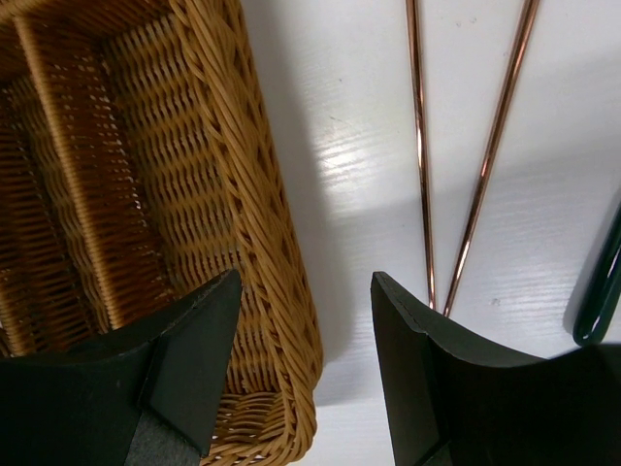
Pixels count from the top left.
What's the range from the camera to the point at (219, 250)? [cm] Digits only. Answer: 24.8
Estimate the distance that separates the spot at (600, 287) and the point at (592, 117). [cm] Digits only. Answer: 8.7
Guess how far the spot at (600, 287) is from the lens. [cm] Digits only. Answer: 19.5
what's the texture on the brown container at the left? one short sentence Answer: It has a woven, wicker-like texture.
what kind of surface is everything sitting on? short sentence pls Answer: Everything is on a smooth, white, slightly shiny surface.
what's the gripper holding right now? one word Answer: Nothing
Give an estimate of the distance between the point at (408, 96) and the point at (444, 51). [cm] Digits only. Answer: 2.8
